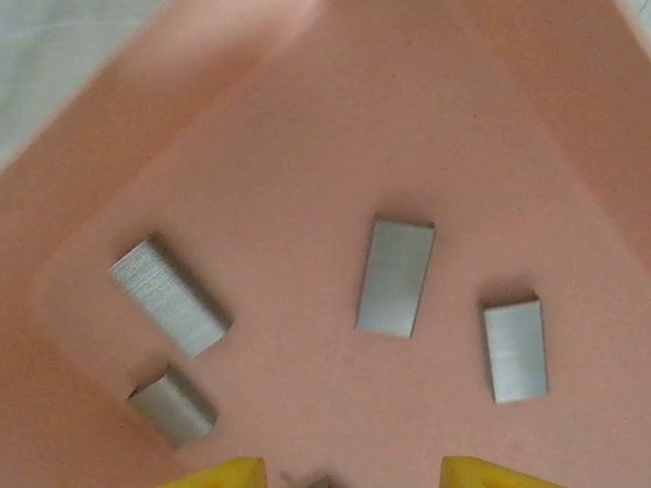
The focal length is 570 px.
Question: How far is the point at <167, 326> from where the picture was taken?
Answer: 0.126 m.

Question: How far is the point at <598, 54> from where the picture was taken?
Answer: 0.078 m.

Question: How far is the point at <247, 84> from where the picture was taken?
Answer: 0.115 m.

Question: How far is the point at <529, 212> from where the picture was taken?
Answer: 0.118 m.

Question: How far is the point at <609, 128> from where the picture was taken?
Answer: 0.093 m.

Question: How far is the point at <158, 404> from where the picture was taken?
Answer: 0.134 m.

